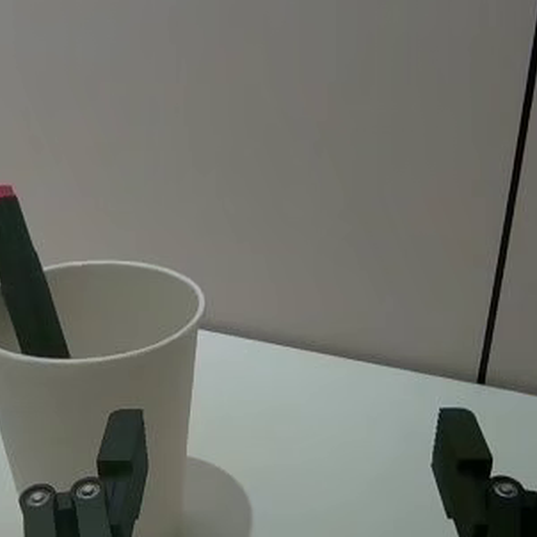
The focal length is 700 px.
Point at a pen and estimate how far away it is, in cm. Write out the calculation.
Position in the image: (24, 287)
Edge pixels: (1, 281), (42, 268)
Size in the image = sqrt((42 - 1)^2 + (281 - 268)^2) = 43 px
Actual size: about 1.6 cm
Distance from the camera = focal length * actual size / size in the image = 700 * 1.6 / 43 = 26.0 cm
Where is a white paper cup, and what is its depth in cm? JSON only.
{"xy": [130, 317], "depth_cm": 30.7}
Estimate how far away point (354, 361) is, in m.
0.454
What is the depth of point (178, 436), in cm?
26.8
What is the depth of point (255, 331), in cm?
48.2
